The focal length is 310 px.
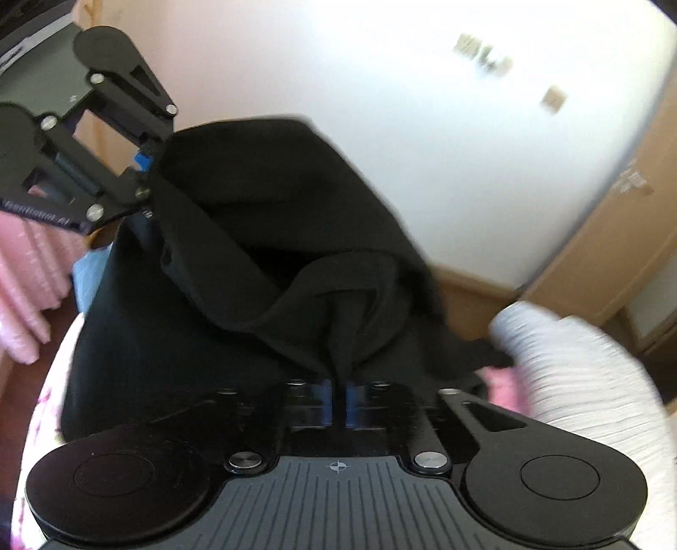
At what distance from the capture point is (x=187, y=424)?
6.7cm

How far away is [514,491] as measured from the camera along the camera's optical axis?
4.3 cm

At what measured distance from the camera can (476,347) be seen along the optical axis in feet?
2.02

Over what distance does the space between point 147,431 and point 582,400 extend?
69.3cm

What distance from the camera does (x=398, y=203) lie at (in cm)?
129.5

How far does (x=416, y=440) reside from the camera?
64 mm

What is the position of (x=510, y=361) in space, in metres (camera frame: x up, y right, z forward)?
(-0.155, 0.395, 0.609)

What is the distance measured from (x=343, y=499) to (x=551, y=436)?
0.169 feet

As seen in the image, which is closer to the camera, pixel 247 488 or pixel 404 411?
pixel 247 488

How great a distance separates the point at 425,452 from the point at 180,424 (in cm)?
5.8

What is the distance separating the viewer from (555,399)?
0.47 m

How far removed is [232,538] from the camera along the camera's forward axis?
36mm

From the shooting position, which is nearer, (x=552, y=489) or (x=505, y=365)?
(x=552, y=489)

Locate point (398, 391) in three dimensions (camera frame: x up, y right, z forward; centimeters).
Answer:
(-3.2, 2.1, 9.5)

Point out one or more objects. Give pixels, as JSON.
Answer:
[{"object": "white wall", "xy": [402, 127]}]

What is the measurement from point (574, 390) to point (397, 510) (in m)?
0.65

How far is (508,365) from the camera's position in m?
0.60
